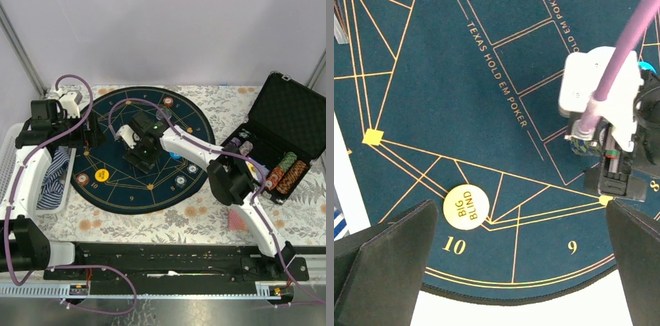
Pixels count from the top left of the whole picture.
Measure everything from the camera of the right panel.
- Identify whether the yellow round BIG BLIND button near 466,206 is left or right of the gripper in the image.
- Left
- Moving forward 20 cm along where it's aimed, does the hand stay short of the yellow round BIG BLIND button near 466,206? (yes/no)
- No
